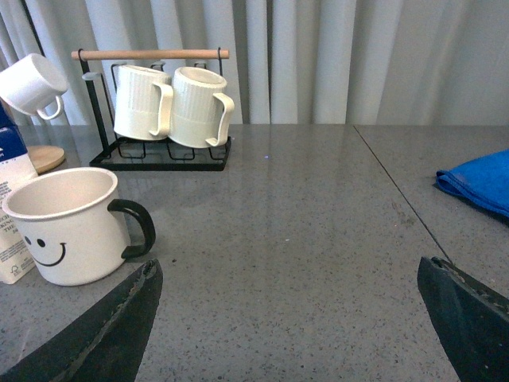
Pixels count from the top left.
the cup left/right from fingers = left 168 millimeters
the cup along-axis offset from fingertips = 141 millimeters
